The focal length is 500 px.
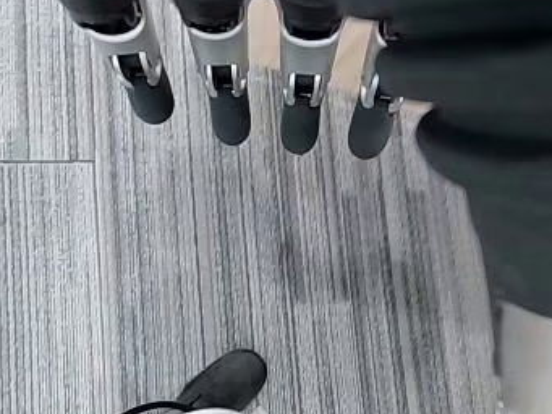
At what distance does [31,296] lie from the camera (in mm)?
550

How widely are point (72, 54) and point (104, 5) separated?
576mm

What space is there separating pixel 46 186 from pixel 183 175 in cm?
15.8

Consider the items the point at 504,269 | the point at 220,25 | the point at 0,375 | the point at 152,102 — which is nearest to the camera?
the point at 504,269

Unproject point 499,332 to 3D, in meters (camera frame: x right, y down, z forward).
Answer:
(0.030, 0.017, 0.066)

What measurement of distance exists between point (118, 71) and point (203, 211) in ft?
1.520

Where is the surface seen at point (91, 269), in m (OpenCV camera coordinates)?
(-0.213, 0.072, 0.571)

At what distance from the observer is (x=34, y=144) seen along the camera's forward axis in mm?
593

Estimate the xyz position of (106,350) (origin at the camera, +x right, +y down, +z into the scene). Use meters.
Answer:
(-0.193, 0.162, 0.552)

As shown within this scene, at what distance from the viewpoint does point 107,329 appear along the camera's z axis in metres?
0.557

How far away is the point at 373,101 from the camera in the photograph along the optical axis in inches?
6.21

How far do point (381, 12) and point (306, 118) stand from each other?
12.5 cm

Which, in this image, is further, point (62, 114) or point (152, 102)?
point (62, 114)

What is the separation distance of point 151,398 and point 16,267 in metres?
0.211

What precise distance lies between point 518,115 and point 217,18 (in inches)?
3.78

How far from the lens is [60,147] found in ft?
1.962

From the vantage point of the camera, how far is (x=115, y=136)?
615mm

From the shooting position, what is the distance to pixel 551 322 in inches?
2.37

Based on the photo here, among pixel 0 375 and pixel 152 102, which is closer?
pixel 152 102

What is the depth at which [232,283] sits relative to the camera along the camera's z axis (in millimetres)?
600

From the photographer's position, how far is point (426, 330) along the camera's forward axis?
639mm

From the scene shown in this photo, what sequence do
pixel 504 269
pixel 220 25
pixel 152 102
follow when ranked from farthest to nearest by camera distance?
pixel 152 102 > pixel 220 25 > pixel 504 269
